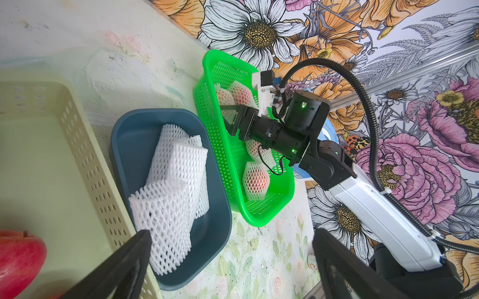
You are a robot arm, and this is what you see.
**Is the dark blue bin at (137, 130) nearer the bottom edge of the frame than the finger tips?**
No

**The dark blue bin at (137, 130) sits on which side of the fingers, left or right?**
Left

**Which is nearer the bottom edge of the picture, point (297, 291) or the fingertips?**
Point (297, 291)

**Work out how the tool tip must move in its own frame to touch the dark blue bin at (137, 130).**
16.9 cm left, 2.3 cm down, 21.0 cm forward

